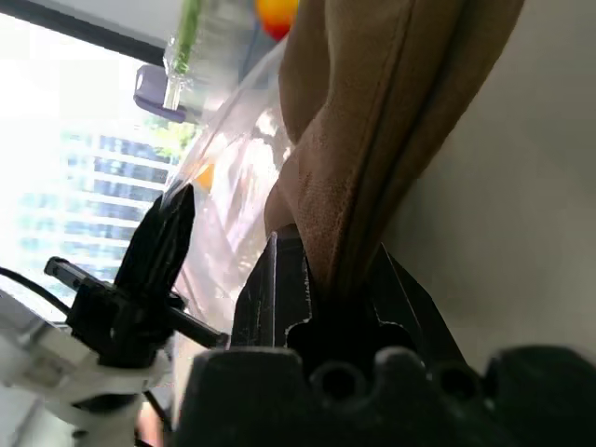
### Check the photo: how much farther is the spot at (231, 18) than the spot at (185, 232) in centimeters?
18.6 centimetres

### What's the spatial distance between the spot at (259, 383) and the spot at (589, 309) in centimeters?
12.9 centimetres

### If you measured from the camera, how much farther would the spot at (80, 379) be than the spot at (259, 383) in centimeters?
11.5 centimetres

